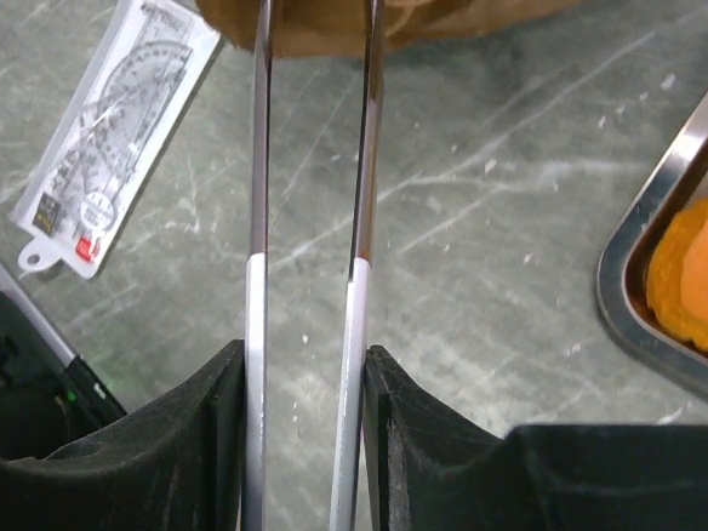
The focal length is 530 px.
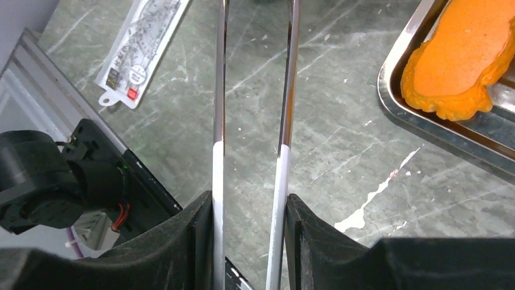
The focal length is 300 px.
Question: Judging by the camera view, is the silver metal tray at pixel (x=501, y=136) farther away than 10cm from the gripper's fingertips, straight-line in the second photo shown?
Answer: yep

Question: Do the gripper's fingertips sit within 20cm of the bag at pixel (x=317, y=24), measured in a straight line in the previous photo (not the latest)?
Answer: yep

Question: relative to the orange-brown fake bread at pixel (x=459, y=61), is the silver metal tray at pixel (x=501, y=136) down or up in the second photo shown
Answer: down

